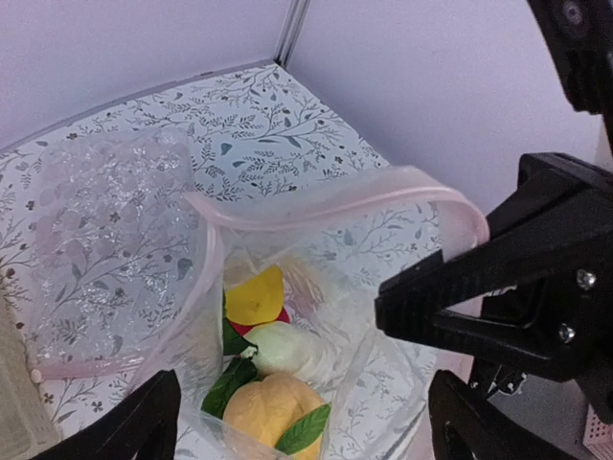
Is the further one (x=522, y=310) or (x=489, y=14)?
(x=489, y=14)

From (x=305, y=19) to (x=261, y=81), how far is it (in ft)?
0.67

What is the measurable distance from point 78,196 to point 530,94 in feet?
2.39

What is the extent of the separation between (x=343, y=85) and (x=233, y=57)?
261 mm

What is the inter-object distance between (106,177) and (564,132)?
28.93 inches

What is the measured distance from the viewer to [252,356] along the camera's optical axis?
242 millimetres

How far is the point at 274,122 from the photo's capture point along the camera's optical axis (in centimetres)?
60.2

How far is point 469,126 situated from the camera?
536 mm

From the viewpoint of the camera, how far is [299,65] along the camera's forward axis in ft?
2.50

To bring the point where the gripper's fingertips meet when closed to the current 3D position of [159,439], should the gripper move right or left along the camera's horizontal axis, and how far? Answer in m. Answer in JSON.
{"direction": "left", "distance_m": 0.044}

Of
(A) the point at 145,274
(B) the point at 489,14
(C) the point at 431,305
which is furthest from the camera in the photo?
(B) the point at 489,14

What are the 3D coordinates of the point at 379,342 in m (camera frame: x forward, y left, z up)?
(0.425, -0.106, -0.162)

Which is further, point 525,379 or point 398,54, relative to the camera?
point 398,54

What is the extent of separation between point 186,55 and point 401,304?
66.1cm

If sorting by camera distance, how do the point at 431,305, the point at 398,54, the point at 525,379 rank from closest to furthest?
the point at 431,305
the point at 525,379
the point at 398,54

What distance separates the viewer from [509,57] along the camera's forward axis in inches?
16.63

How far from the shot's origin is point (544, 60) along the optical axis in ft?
1.25

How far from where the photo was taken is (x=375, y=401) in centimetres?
37.7

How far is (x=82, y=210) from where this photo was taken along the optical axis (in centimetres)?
38.8

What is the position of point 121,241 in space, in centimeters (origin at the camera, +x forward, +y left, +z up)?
(38.6, 24.1, -2.0)

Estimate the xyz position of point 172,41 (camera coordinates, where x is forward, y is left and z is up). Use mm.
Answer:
(522, 249, 350)

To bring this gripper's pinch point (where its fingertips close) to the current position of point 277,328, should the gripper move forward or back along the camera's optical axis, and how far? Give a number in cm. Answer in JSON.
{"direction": "forward", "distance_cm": 16.8}

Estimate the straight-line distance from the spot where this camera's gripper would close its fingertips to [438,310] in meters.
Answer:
0.05

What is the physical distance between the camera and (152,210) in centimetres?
42.5

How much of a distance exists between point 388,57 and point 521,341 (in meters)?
0.64

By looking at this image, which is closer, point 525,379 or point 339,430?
point 339,430

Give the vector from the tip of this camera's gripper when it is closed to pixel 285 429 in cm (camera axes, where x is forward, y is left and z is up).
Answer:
(8.7, 1.2, -7.9)
